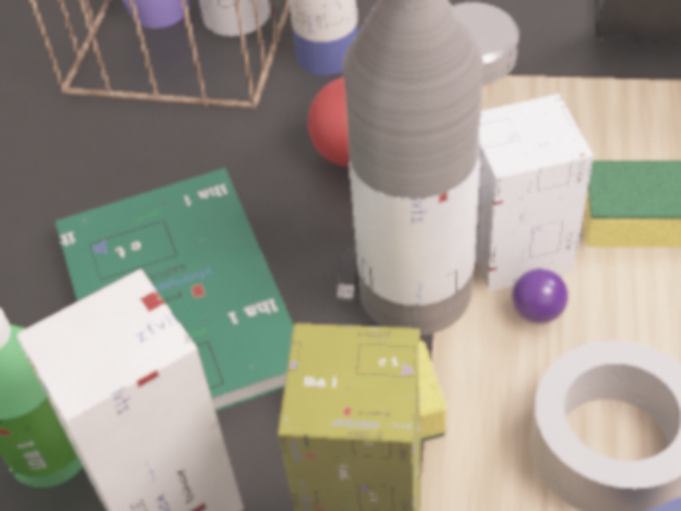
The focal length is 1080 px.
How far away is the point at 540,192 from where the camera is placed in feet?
2.543

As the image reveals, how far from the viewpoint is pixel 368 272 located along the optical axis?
0.797m

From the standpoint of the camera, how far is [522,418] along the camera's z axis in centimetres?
77.8

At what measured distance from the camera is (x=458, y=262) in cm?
77.8

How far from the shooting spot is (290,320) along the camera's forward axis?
0.827 m

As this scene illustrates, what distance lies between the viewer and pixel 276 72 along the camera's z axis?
1036 millimetres

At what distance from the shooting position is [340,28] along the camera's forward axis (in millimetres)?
994

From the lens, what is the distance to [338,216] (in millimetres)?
915

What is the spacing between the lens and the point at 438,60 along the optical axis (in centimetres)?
64.1

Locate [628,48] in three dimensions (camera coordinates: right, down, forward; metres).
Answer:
(0.268, -0.192, 1.024)

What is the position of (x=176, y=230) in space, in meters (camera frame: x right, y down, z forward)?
(-0.135, -0.021, 0.892)
